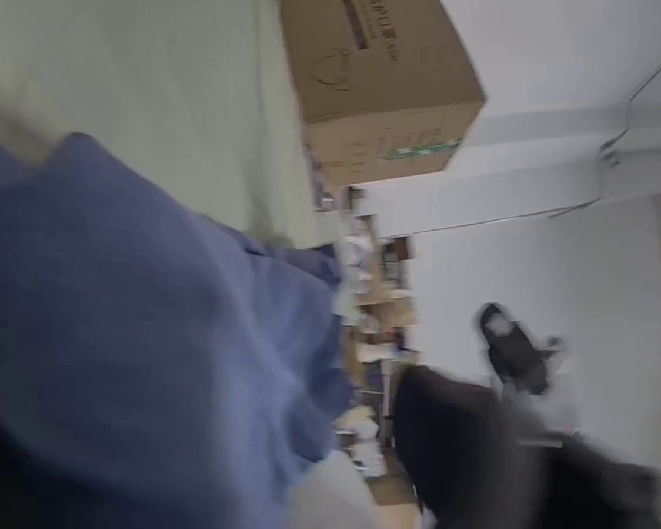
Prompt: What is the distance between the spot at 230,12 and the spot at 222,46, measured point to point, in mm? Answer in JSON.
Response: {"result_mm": 69}

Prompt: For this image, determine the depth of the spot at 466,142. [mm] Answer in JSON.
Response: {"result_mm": 2272}

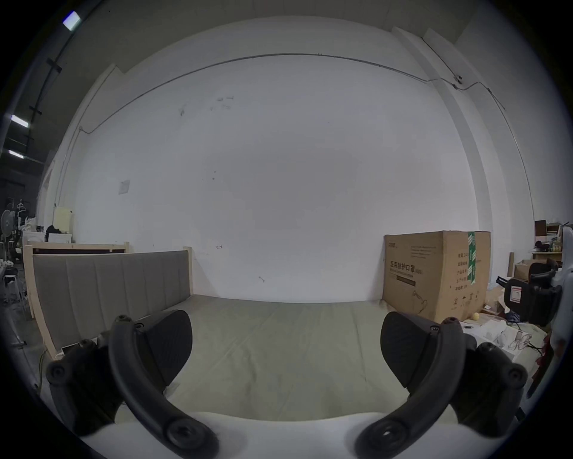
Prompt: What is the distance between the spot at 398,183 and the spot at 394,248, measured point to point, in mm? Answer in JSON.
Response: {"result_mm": 555}

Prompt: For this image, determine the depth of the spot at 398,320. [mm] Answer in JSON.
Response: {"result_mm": 66}

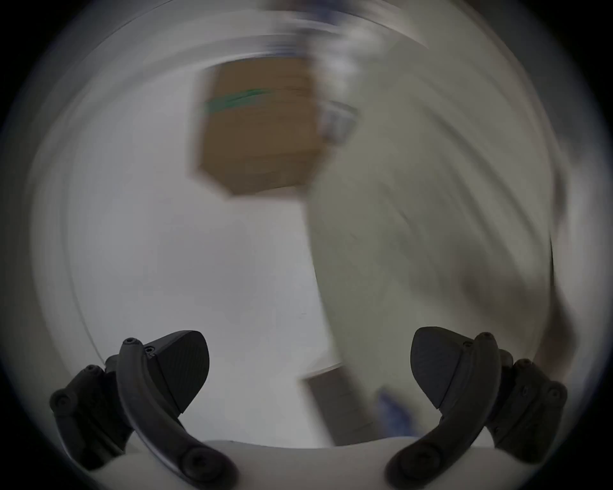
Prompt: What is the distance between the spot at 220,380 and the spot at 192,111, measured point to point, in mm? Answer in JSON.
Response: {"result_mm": 2214}

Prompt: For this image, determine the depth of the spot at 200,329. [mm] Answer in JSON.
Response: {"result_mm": 1167}

